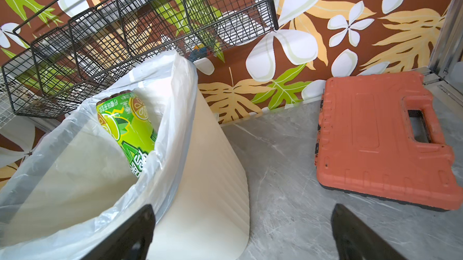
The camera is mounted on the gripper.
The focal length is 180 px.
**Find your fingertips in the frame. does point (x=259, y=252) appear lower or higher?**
lower

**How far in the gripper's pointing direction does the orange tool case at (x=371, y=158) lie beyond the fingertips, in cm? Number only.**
18.1

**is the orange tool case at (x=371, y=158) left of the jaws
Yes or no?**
no

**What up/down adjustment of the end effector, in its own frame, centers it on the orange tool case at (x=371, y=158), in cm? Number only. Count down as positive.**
11.4

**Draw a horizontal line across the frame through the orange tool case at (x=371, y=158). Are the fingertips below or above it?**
below

